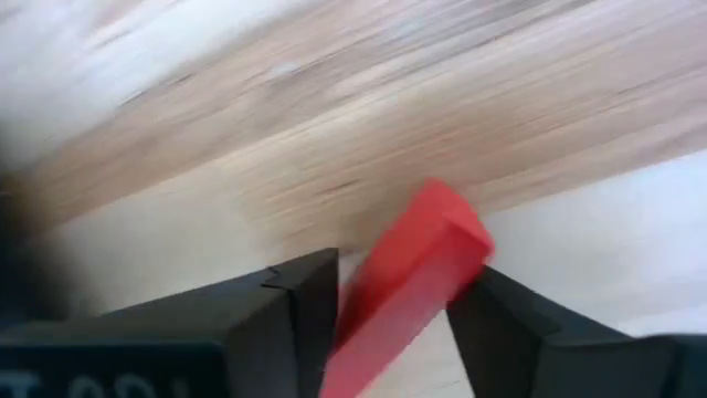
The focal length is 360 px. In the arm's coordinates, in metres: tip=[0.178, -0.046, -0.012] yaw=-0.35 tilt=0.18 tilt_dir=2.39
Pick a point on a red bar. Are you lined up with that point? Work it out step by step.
Red bar: pixel (409, 278)
Spot straight below the gripper: (390, 265)
Error right in the image ≈ 0.007 m
Error up in the image ≈ 0.011 m (as if seen from straight overhead; perspective puts the point's pixel below the landing spot)
Image right, in the arm's axes = (cos(yaw), sin(yaw)) = (cos(-0.35), sin(-0.35)) = (0.939, -0.343)
Image up, in the arm's axes = (-sin(yaw), cos(yaw)) = (0.343, 0.939)
Move = error right * image right + error up * image up = 0.007 * (0.939, -0.343) + 0.011 * (0.343, 0.939) = (0.010, 0.008) m
Target = tip + move = (0.178, -0.046) + (0.010, 0.008) = (0.188, -0.038) m
Length of the move = sqrt(0.010^2 + 0.008^2) = 0.013 m
Lined up (within 0.02 m)? 0.013 < 0.02, so yes
